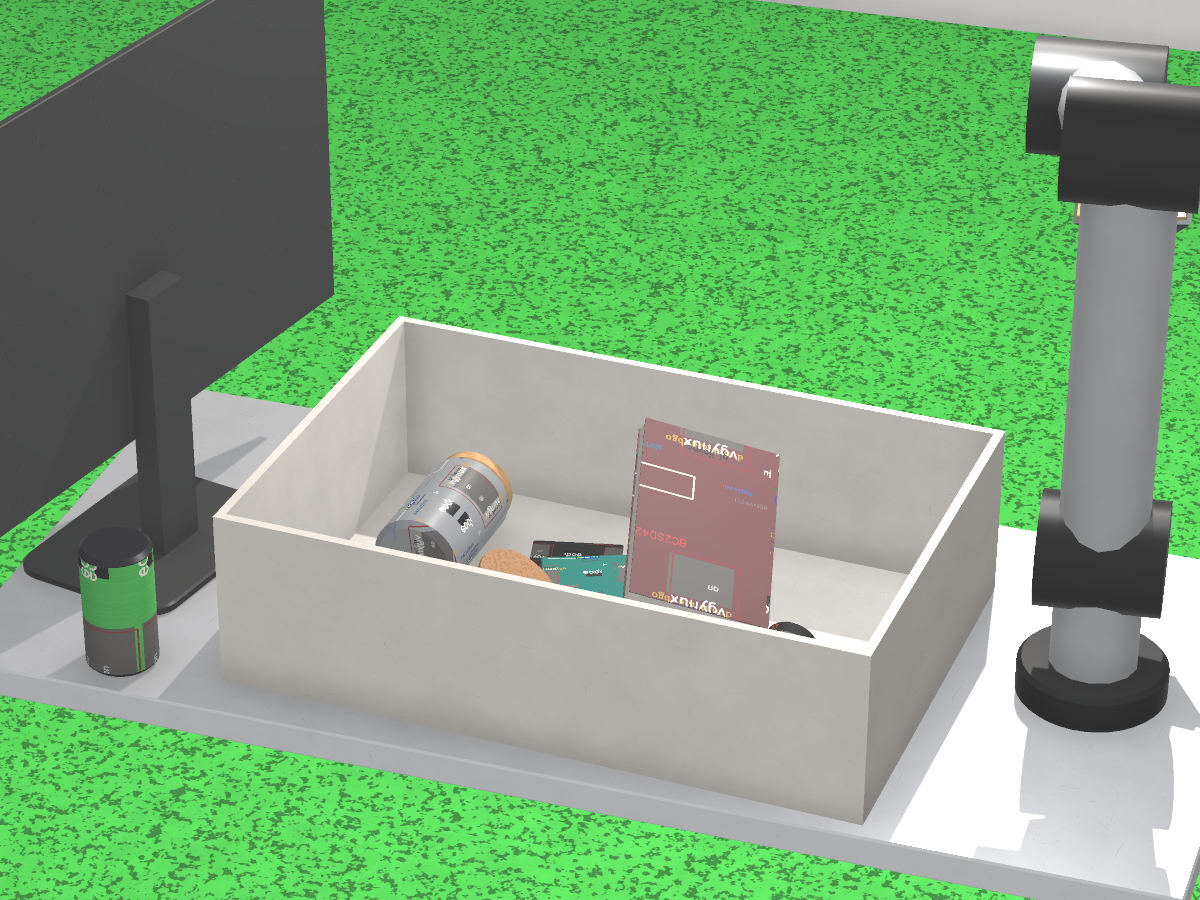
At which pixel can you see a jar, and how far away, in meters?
(451, 510), 3.426 meters

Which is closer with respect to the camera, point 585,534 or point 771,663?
point 771,663

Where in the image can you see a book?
(702, 525)

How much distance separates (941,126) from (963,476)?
2.99 metres

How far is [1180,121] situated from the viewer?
9.638 ft

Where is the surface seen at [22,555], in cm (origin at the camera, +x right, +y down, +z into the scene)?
(-79.3, 14.5, 511.8)

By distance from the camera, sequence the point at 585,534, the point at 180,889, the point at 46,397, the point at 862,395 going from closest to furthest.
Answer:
the point at 46,397, the point at 585,534, the point at 180,889, the point at 862,395

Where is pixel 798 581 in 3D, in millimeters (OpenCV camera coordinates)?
(185, 122, 3468)

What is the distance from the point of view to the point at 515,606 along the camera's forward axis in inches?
124.63

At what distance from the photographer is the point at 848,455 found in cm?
344.1

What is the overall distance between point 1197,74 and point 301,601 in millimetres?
3605

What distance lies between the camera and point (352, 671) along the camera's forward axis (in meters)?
3.27

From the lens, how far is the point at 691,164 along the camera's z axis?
619.5 cm

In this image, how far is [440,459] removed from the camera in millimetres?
3617

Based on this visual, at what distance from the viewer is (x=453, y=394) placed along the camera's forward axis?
3574 millimetres

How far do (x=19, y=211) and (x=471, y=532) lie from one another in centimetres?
53.0

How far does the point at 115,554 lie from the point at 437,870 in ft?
4.29

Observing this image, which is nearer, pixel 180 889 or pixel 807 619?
pixel 807 619

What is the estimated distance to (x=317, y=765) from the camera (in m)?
4.69
